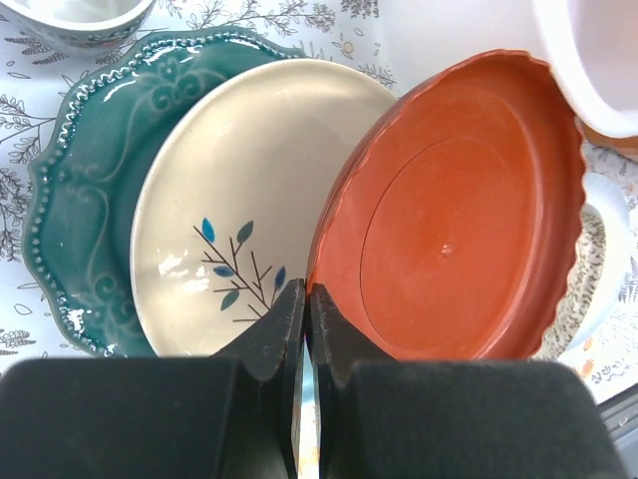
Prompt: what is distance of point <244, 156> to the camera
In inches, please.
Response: approx. 7.8 in

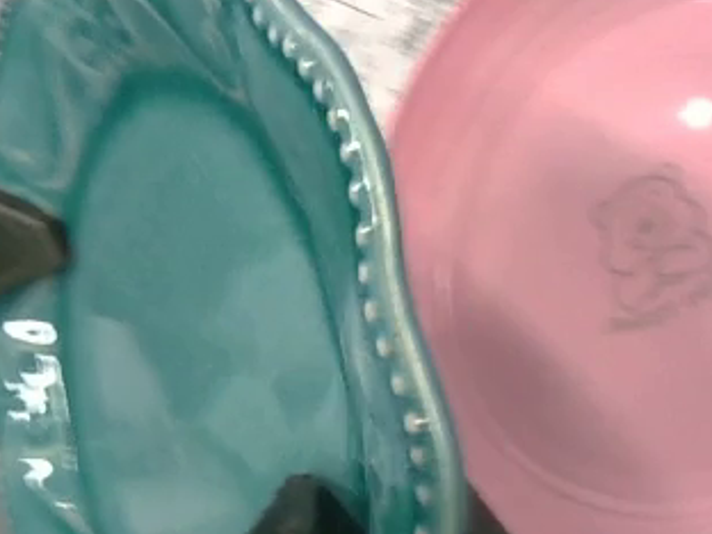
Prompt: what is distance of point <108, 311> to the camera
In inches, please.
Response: approx. 9.0 in

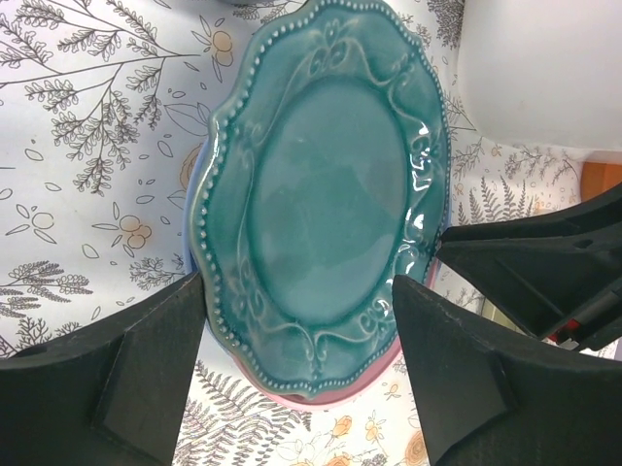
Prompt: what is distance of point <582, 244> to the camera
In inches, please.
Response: approx. 8.3 in

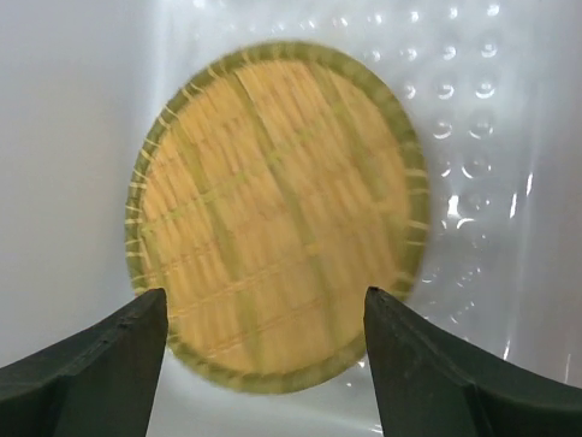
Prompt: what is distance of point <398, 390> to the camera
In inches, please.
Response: approx. 4.4 in

